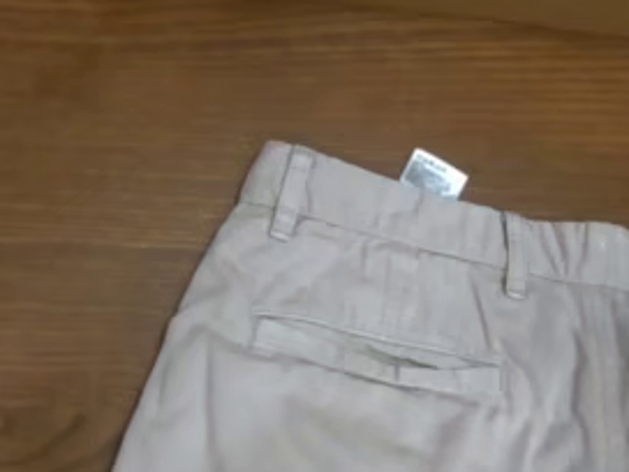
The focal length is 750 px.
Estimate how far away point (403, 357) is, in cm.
42.7
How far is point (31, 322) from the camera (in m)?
0.393
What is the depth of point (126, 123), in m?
0.428
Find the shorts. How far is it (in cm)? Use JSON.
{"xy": [479, 401], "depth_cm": 43.0}
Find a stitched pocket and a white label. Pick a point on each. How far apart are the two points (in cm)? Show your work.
Stitched pocket: pixel (398, 362), depth ~ 42.6 cm
White label: pixel (428, 172), depth ~ 45.7 cm
Difference in the image plane ~ 11.4 cm
Depth difference = 45.7 - 42.6 = 3.1 cm
Distance = sqrt(difference in the image plane**2 + depth difference**2) = sqrt(11.4**2 + 3.1**2) = 11.8 cm
